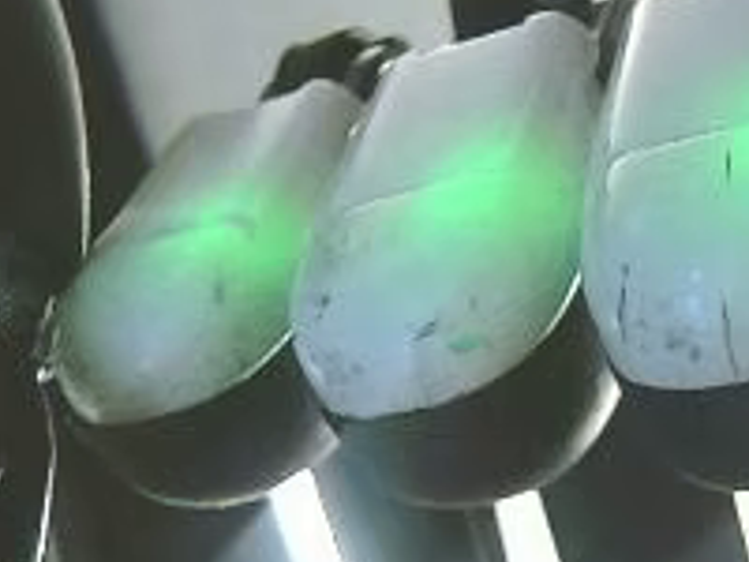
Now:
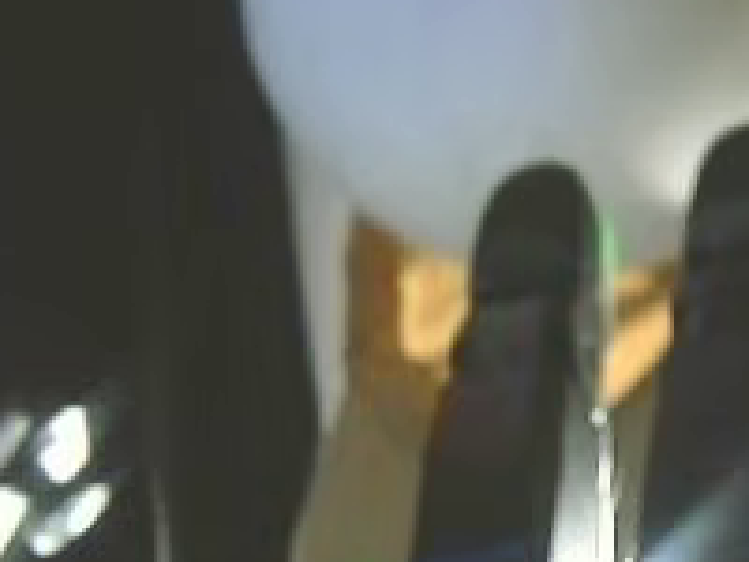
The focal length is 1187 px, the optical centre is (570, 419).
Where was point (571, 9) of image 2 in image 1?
out of view
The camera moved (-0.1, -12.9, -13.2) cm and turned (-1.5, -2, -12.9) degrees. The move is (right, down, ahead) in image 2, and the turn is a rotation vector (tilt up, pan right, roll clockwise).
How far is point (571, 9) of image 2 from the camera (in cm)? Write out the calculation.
Same point in image 1: out of view, so can't triangulate
Estimated depth ≈ 26.8 cm
